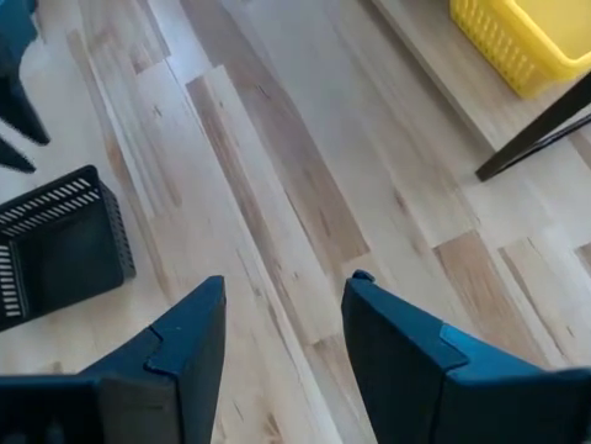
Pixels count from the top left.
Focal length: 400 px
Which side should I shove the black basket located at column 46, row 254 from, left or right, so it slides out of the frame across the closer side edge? Right
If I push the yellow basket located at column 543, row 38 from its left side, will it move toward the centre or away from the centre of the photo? Away from the centre
